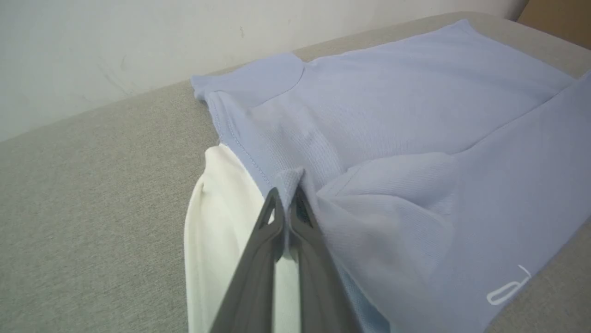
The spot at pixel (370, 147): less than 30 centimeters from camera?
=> Yes
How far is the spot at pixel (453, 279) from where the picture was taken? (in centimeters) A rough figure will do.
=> 14
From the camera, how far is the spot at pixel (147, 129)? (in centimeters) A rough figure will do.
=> 25
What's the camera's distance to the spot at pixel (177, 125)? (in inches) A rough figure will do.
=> 10
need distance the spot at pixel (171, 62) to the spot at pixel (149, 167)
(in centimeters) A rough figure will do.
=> 32
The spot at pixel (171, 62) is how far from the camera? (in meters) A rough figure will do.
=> 0.44
